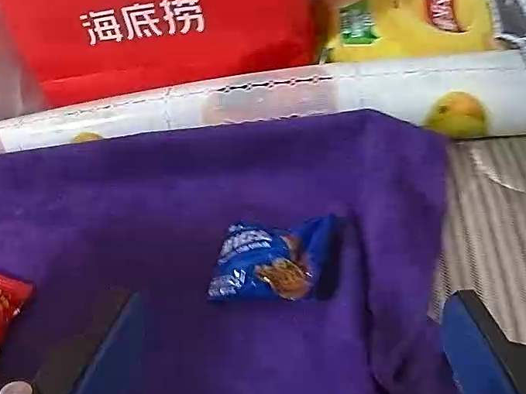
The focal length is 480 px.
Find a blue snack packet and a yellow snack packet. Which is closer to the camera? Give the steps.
Blue snack packet: at (274, 264), depth ≈ 23.7 cm
Yellow snack packet: at (365, 19), depth ≈ 34.2 cm
Depths: 23.7 < 34.2
Closer to the camera: blue snack packet
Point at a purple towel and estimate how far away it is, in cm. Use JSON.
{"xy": [245, 393], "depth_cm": 20.4}
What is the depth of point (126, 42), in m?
0.321
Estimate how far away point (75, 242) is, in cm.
28.2
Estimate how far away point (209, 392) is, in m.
0.206
